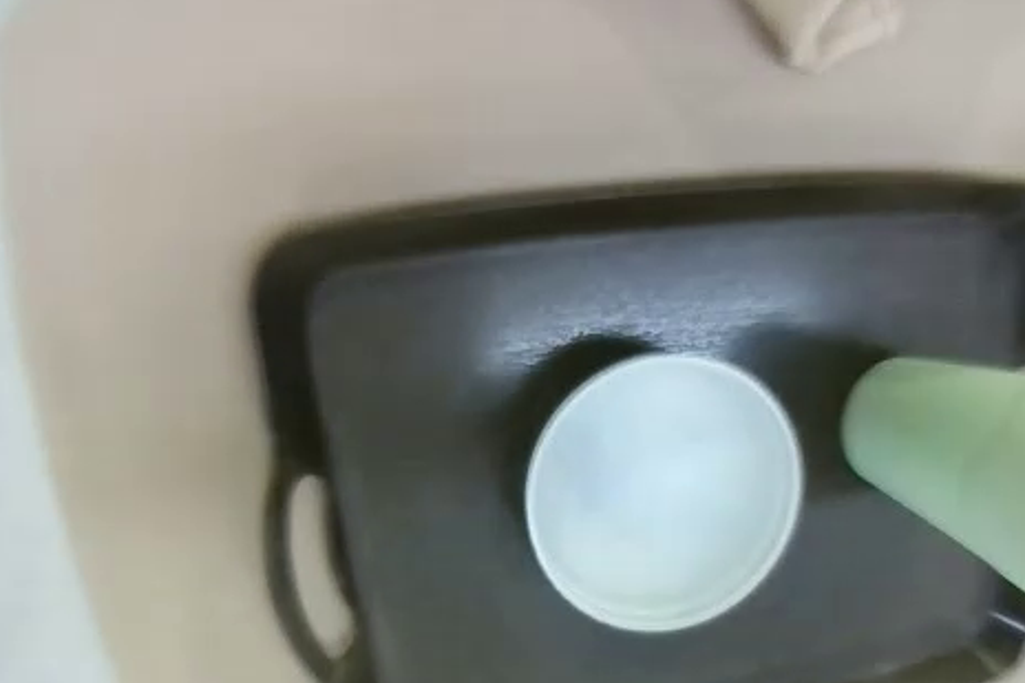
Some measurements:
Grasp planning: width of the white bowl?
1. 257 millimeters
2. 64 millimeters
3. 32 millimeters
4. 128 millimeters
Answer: 4
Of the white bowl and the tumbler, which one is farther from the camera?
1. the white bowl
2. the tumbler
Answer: 1
